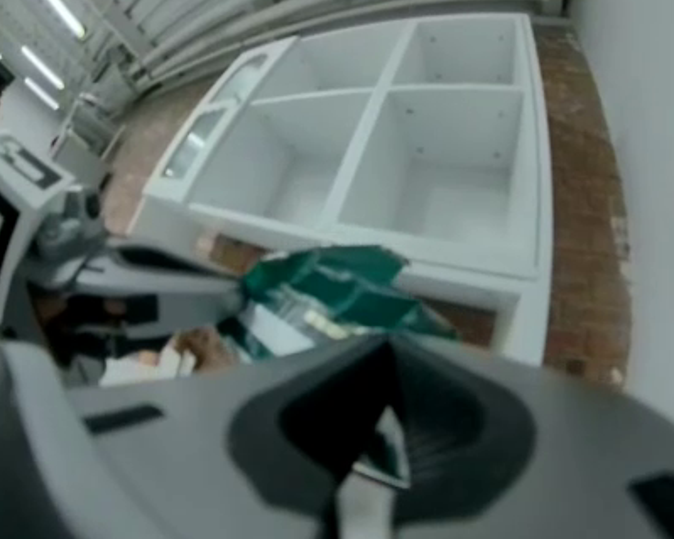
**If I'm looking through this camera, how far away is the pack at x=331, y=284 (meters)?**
approximately 0.160 meters

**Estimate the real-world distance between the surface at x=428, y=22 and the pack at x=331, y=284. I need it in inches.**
approximately 27.8 inches

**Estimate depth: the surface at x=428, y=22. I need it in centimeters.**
approximately 42.1 centimeters

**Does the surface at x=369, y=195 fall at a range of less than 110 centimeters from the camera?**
yes

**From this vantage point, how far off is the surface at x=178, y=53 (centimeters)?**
approximately 176.1 centimeters

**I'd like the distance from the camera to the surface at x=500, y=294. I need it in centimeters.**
approximately 28.1 centimeters

